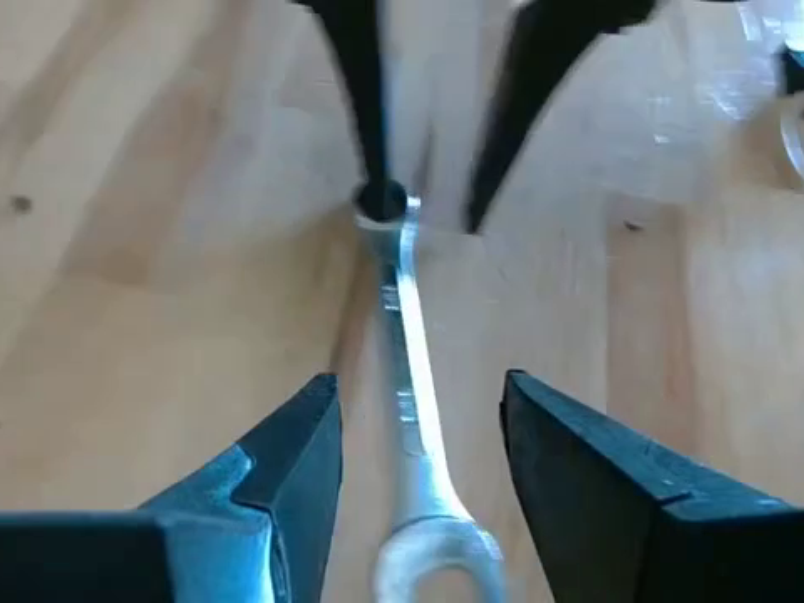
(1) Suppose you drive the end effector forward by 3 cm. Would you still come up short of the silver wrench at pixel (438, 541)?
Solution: No.
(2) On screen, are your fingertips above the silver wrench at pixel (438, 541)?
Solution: Yes.
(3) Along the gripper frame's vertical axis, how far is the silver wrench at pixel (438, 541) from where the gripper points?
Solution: Down 5.4 cm.
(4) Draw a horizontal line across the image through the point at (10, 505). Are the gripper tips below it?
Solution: No.
